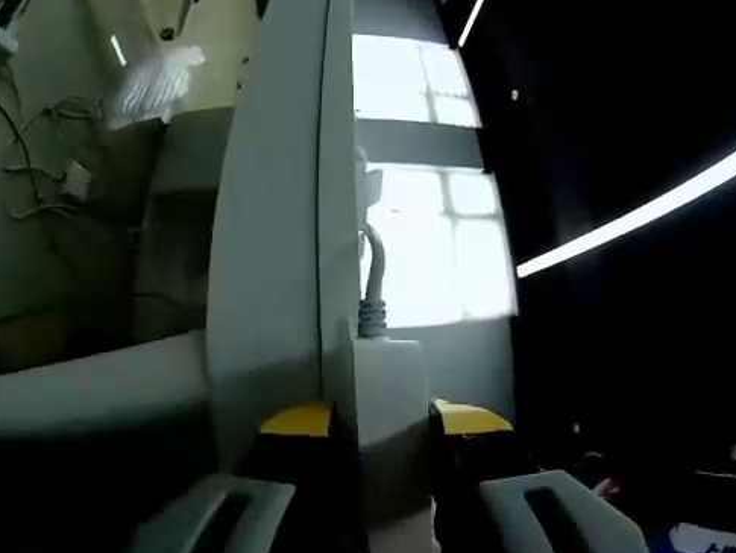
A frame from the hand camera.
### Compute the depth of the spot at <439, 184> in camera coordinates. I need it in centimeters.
307 cm

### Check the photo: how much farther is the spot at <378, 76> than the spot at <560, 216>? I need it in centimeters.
90 cm

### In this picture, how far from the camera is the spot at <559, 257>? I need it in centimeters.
210 cm

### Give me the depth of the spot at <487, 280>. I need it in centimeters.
286 cm

